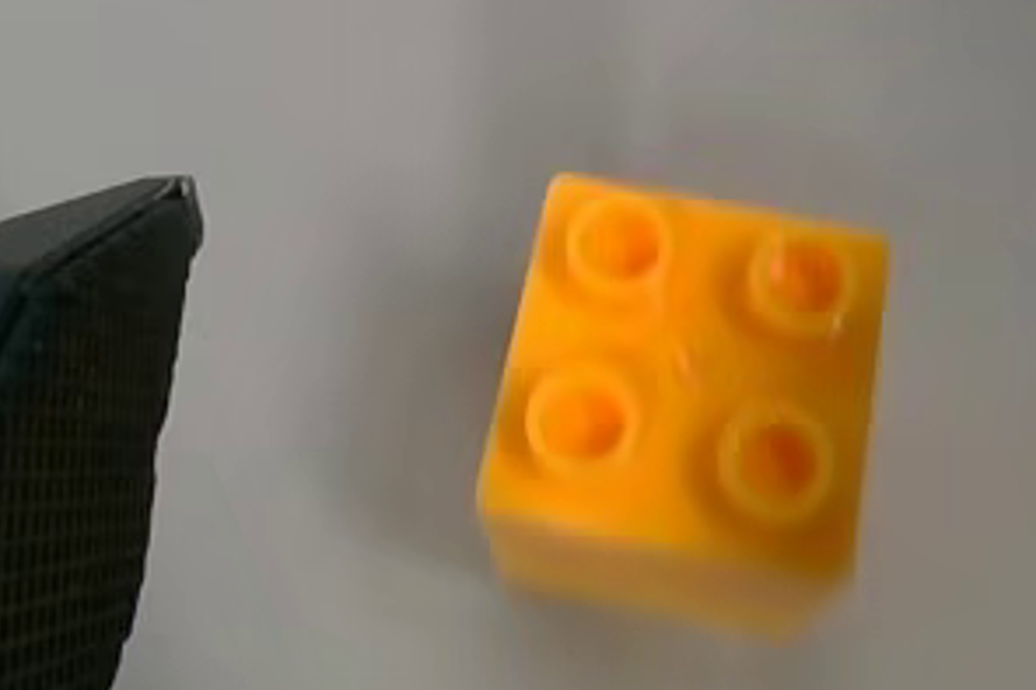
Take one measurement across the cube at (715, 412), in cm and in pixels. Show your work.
True size ≈ 3.3 cm
Opposite edges: (502, 373), (871, 441)
Size in pixels = √((871 − 502)² + (441 − 373)²) = 375 px
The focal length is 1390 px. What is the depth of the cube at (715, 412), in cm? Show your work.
Distance from the camera = focal length × true size / size in pixels = 1390 × 3.3 / 375 = 12.2 cm
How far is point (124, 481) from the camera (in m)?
0.083
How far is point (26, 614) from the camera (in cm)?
6.8
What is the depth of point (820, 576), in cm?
11.8
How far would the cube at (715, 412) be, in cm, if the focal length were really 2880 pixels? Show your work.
Distance from the camera = focal length × true size / size in pixels = 2880 × 3.3 / 375 = 25.3 cm
